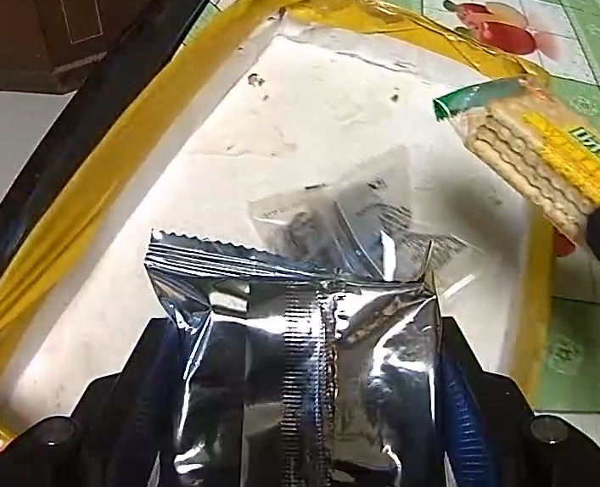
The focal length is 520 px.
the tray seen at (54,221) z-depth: 18.5 centimeters
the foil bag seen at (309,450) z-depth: 9.5 centimeters
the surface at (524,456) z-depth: 7.5 centimeters
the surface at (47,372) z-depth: 19.0 centimeters
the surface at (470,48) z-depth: 29.1 centimeters
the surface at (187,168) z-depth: 25.8 centimeters
